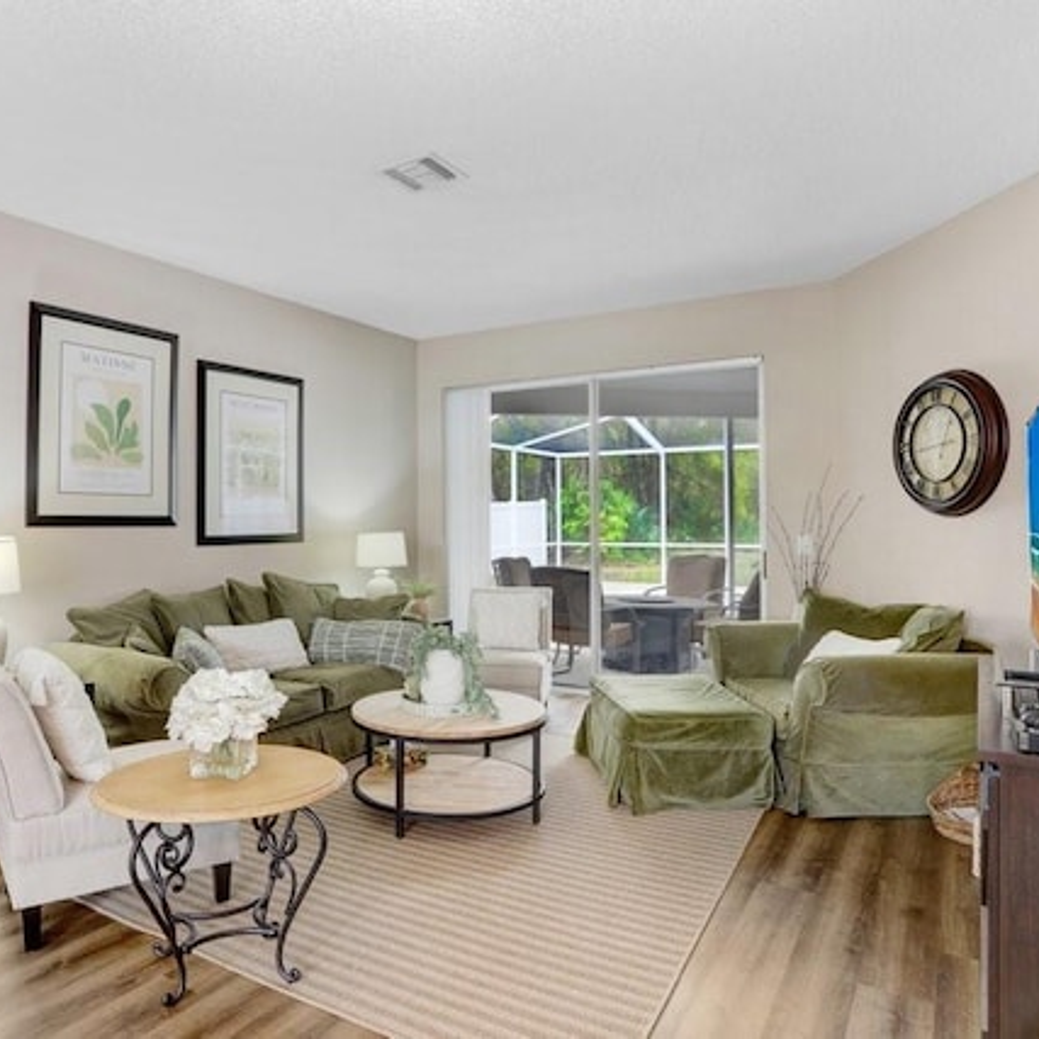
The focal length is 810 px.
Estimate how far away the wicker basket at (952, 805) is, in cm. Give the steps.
Edges: (968, 764), (963, 846)
Physical size ≈ 34.0 cm
Size in pixels = √((968 − 963)² + (846 − 764)²) = 82 px
Depth = focal length × physical size / size in pixels = 810 × 34.0 / 82 = 335.9 cm
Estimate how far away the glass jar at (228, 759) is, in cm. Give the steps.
Edges: (189, 762), (258, 758)
Physical size ≈ 21.0 cm
Size in pixels = √((258 − 189)² + (762 − 758)²) = 69 px
Depth = focal length × physical size / size in pixels = 810 × 21.0 / 69 = 246.5 cm
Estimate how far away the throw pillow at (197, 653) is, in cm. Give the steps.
Edges: (181, 627), (223, 668)
Physical size ≈ 29.3 cm
Size in pixels = √((223 − 181)² + (668 − 627)²) = 59 px
Depth = focal length × physical size / size in pixels = 810 × 29.3 / 59 = 402.3 cm
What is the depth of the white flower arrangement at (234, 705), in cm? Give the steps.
Edges: (171, 701), (287, 701)
Physical size ≈ 34.3 cm
Size in pixels = 287 − 171 = 116 px
Depth = focal length × physical size / size in pixels = 810 × 34.3 / 116 = 239.5 cm
